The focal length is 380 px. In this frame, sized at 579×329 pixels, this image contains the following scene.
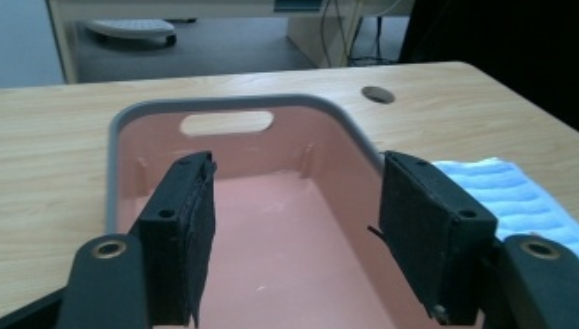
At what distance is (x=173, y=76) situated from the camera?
63.90 inches

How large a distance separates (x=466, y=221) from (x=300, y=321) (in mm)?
226

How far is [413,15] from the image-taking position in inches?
58.39

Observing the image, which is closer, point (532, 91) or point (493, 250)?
point (493, 250)

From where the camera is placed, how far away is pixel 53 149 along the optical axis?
36.5 cm

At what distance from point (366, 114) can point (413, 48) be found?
3.845 feet

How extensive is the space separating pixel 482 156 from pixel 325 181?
0.234m

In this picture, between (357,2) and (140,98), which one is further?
(357,2)

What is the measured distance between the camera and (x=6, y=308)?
24.2 centimetres

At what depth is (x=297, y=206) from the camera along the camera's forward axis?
0.359 meters

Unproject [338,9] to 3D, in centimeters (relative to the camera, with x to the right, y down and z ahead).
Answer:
(19.7, -63.9, 159.2)

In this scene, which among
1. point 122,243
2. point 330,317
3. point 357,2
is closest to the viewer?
point 122,243

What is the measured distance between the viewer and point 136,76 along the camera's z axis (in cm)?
157.6

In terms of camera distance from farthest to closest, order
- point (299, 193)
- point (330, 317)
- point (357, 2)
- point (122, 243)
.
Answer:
point (357, 2), point (299, 193), point (330, 317), point (122, 243)

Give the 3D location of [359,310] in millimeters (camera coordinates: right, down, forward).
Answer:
(51, 108, 289)

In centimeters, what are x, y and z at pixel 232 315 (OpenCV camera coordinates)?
(-4.1, 10.6, 26.8)

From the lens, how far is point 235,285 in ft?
0.941

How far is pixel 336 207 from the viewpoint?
350 mm

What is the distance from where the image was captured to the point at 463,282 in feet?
0.252

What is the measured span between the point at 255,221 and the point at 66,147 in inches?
8.24

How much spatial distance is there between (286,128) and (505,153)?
1.003ft

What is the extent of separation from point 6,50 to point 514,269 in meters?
1.492

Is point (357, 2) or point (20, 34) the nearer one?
point (20, 34)
